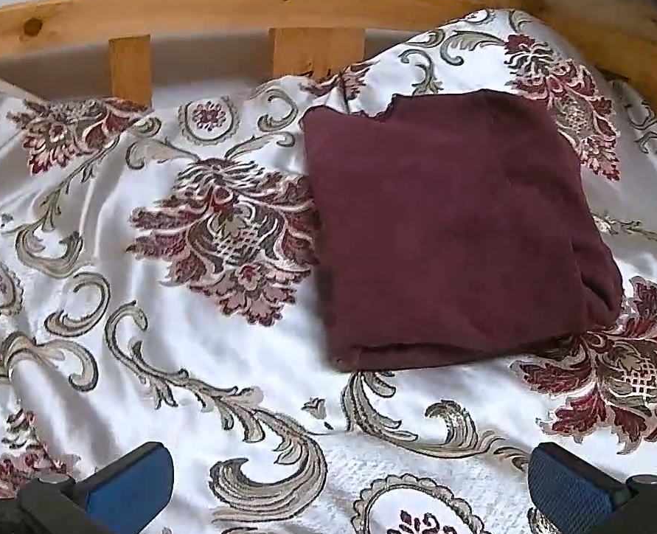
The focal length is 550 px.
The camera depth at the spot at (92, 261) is thirty-eight centimetres.
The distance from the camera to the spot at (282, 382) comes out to thirty-two centimetres.
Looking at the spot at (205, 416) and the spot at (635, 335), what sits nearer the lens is the spot at (205, 416).
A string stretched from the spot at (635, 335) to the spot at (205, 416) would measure thirty centimetres.
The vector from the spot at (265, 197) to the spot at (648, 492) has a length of thirty-eight centimetres.
